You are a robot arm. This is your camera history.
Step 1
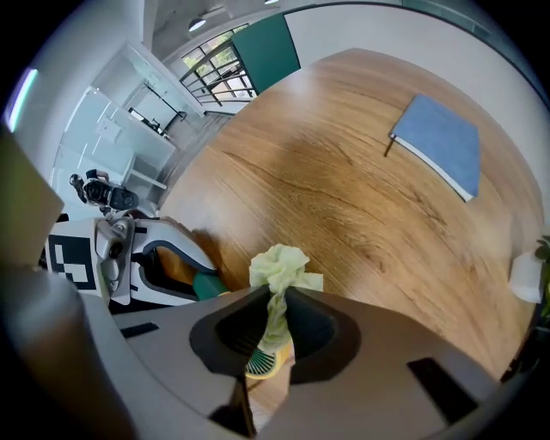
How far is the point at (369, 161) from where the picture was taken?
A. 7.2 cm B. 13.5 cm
B.

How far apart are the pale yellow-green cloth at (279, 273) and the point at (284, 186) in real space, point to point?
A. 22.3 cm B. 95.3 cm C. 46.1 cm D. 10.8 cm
D.

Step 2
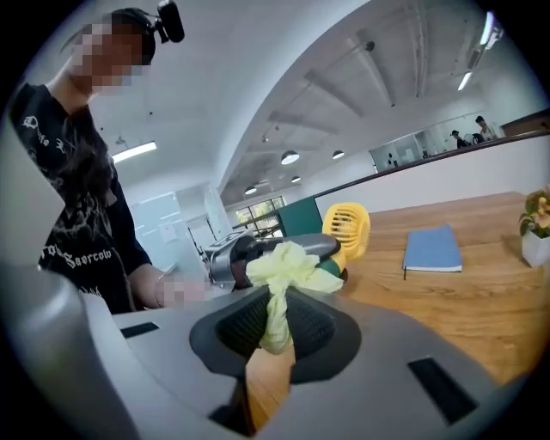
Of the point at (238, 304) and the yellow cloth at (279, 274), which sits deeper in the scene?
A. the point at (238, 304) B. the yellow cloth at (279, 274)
B.

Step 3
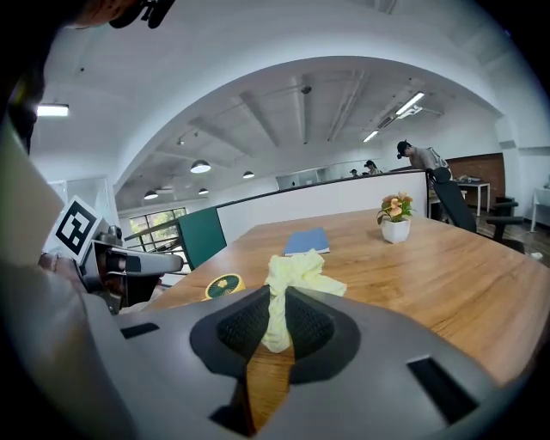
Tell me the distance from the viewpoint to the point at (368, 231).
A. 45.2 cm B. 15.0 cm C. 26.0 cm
A.

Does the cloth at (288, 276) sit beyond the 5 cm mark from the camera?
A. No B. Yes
B.

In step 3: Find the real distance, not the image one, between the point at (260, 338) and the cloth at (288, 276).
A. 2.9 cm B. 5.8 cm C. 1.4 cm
B.

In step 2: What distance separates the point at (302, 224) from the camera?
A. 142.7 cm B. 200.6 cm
A.

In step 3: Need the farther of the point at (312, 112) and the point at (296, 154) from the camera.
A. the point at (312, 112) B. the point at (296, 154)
B.

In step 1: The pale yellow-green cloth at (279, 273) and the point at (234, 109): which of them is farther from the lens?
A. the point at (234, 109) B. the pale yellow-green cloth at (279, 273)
A.

